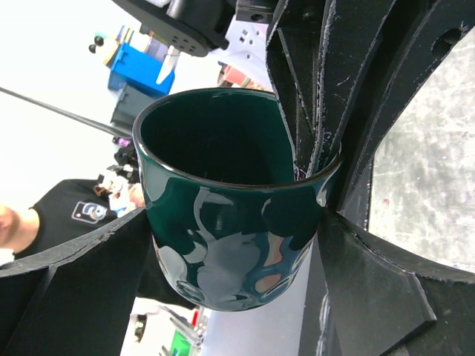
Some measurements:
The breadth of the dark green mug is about 7.6 cm.
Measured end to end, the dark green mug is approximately 11.0 cm.
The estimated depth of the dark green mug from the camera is 10.0 cm.
